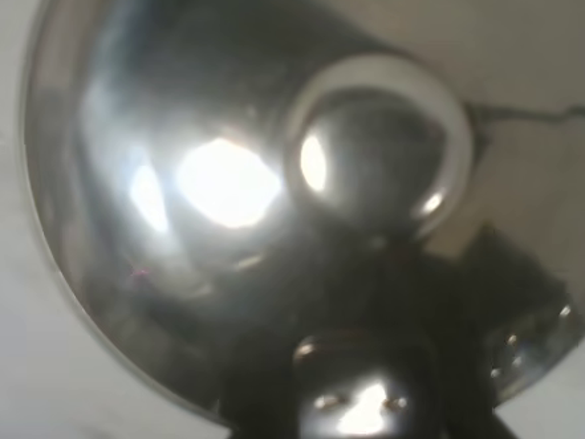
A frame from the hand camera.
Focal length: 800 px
At what distance from the camera does the point at <9, 285> appear in mm? Digits only. -> 246
What is the distance between the camera and the point at <57, 374> in mm? Digits only. -> 247
At what distance from the camera does the point at <24, 204> appear in mm? Digits only. -> 246
The point at <182, 419> closer than 120 millimeters to the lens? (Y/N) -> N
